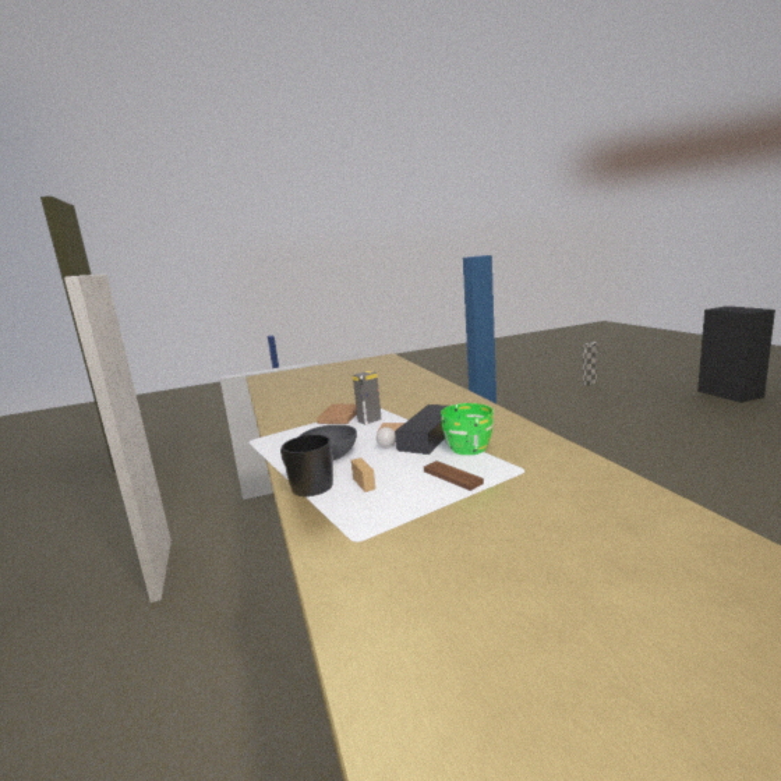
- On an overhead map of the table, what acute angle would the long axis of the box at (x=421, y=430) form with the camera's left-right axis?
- 63 degrees.
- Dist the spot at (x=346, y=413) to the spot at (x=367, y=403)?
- 2.9 inches.
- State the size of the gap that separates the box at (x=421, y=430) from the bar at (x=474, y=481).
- 1.9 inches.
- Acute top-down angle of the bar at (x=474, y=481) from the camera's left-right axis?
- 50 degrees.
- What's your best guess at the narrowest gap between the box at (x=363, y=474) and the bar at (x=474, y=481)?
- 3.6 inches.
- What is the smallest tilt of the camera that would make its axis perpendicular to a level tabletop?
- 74 degrees.
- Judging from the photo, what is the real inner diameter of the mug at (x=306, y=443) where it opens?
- 2.8 inches.
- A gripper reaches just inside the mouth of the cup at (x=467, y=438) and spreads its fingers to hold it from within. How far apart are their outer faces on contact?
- 3.6 inches.
